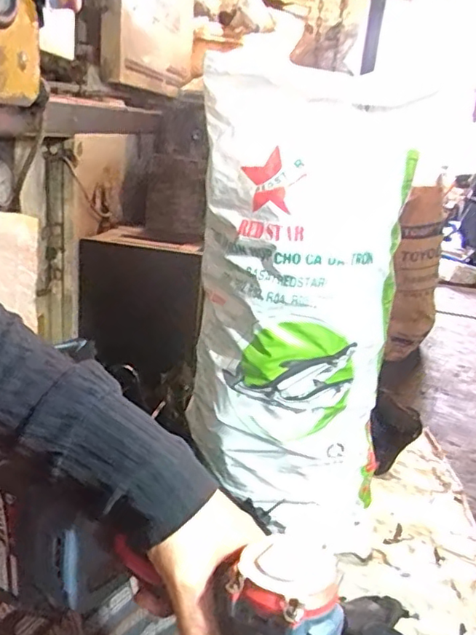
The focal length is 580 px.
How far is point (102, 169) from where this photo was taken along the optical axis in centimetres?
174.9

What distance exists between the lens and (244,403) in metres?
1.061

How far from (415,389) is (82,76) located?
5.124 ft

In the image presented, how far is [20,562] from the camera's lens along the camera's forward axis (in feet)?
1.280

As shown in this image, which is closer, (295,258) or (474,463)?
(295,258)

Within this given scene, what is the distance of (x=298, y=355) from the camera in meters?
1.006

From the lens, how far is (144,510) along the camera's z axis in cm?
32.5

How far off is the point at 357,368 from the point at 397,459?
56.7 cm

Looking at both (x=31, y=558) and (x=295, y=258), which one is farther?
(x=295, y=258)

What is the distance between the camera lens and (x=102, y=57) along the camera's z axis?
2.086 m

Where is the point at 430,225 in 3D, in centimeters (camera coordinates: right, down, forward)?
(69.8, -33.3, 210.8)

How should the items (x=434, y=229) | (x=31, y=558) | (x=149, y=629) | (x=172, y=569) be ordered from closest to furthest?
(x=172, y=569), (x=31, y=558), (x=149, y=629), (x=434, y=229)

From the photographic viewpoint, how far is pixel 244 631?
11.92 inches

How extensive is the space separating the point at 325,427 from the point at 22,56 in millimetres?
918

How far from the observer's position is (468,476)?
1.479 metres

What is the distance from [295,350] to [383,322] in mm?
203

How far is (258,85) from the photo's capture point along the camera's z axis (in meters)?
0.930

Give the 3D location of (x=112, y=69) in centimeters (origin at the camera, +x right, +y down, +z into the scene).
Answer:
(-44.4, -87.7, 208.6)

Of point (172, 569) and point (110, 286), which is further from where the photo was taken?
point (110, 286)

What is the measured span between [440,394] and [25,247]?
55.36 inches

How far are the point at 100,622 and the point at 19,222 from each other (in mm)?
996

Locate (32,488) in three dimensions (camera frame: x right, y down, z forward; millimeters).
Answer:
(-135, 113, 377)

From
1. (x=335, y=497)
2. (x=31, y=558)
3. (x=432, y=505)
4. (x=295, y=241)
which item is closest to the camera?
(x=31, y=558)
